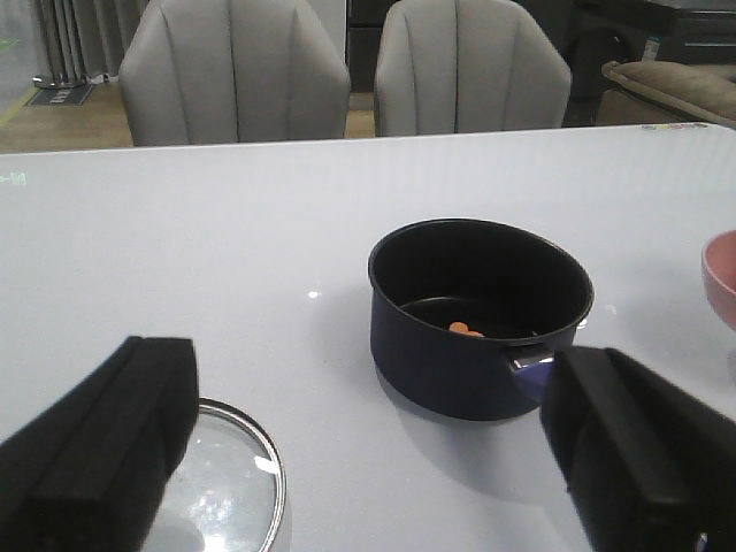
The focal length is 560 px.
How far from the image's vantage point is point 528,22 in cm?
133.7

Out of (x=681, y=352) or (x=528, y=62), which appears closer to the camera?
(x=681, y=352)

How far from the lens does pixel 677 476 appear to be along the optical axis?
0.239 ft

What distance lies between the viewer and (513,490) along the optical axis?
0.371 meters

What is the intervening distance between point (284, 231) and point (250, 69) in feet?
2.422

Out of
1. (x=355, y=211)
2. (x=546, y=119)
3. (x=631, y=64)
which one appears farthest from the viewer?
(x=631, y=64)

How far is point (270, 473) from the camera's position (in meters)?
0.376

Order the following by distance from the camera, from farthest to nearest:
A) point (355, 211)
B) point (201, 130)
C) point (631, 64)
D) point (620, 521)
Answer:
point (631, 64) > point (201, 130) > point (355, 211) > point (620, 521)

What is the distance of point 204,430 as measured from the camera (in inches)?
15.89

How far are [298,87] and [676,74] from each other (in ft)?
3.744

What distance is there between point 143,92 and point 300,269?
0.744m

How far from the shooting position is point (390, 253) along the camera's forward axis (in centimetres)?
48.1

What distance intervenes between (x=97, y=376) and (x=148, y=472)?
17mm

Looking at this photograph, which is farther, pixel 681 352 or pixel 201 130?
pixel 201 130

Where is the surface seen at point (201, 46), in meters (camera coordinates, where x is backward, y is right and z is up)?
(-1.215, -0.358, 0.436)

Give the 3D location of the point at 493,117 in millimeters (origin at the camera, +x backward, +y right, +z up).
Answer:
(-1395, 308, 327)

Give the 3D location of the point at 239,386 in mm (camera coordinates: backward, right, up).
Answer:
(-442, -101, -107)

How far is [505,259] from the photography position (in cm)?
49.2

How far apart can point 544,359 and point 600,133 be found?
754mm

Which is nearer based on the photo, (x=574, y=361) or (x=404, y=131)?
(x=574, y=361)

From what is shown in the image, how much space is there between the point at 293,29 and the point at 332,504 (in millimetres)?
1101

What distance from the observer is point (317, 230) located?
0.660m

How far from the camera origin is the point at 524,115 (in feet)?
4.496
